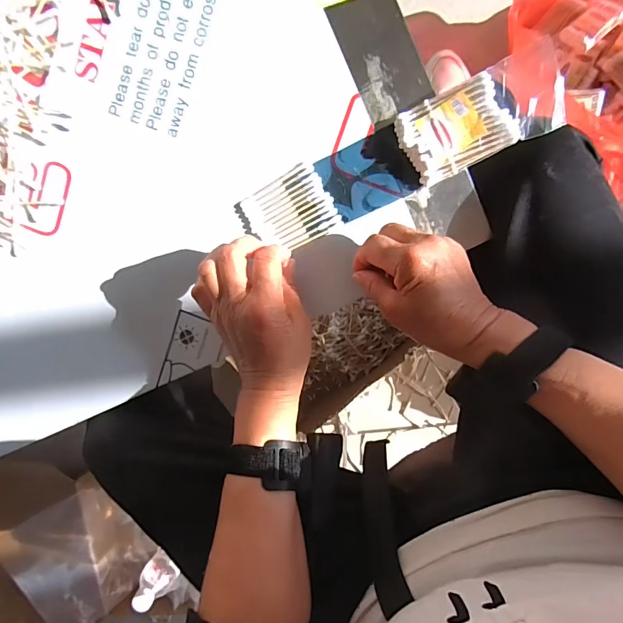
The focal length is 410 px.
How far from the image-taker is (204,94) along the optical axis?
1.190 feet

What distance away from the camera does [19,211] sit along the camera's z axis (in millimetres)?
389

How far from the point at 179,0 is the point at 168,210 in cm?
17.7

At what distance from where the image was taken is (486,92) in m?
0.320

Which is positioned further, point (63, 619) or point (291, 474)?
point (63, 619)

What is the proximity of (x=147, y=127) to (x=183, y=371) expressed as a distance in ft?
0.749

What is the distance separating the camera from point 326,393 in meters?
0.826

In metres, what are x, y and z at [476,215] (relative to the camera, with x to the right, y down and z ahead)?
(0.143, -0.083, 0.353)

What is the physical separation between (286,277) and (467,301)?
0.472 ft

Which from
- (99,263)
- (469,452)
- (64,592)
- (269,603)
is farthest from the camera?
(64,592)

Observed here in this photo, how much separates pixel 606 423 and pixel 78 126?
0.476m

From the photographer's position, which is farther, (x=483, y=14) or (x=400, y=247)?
(x=483, y=14)

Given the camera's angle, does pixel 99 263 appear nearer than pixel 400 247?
No

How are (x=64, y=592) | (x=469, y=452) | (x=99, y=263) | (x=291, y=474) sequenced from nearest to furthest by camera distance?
(x=291, y=474)
(x=469, y=452)
(x=99, y=263)
(x=64, y=592)

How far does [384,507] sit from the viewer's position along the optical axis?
34.7cm

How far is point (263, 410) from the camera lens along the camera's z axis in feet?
1.041

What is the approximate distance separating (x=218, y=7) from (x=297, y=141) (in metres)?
0.130

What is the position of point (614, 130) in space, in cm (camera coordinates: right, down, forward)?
(40.0, -23.9, 53.9)

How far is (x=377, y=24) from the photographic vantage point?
0.340 metres

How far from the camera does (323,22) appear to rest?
13.57 inches

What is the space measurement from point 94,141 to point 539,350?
41.6 centimetres

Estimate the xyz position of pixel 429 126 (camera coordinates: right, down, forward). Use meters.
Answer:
(0.096, -0.149, 0.330)

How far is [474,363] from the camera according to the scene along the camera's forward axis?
0.290 m
